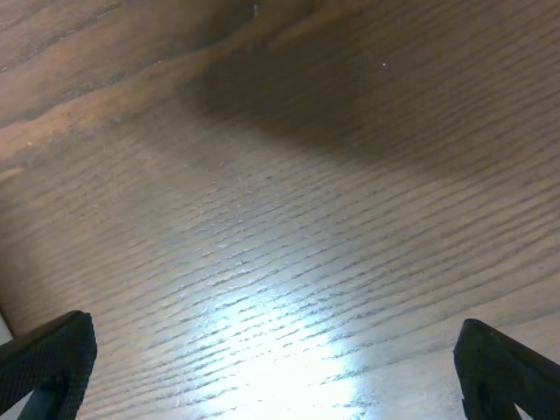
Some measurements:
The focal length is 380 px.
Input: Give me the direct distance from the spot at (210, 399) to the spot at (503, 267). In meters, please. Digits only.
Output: 0.159
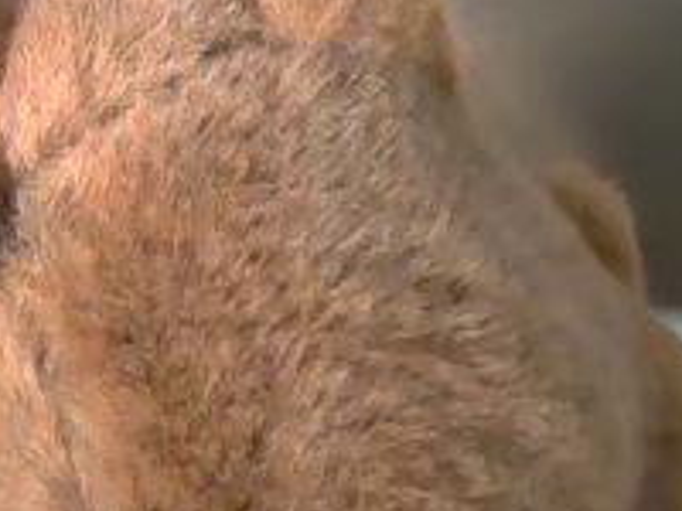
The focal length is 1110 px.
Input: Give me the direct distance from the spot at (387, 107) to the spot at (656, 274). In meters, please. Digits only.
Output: 0.265
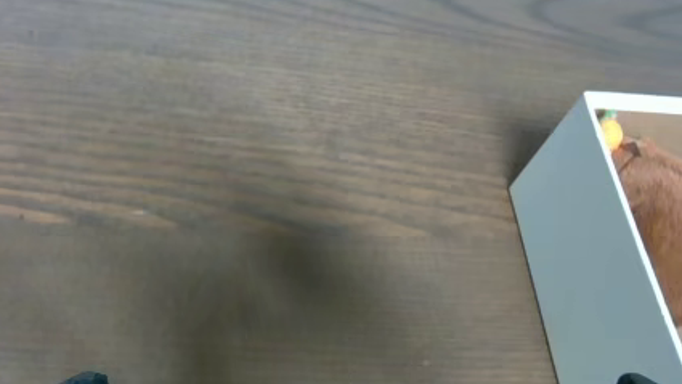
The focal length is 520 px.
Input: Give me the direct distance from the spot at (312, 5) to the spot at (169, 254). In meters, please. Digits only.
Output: 0.248
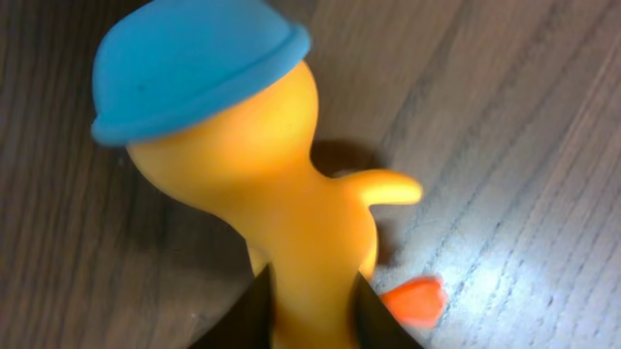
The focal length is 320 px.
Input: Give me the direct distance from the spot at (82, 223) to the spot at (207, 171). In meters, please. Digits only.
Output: 0.073
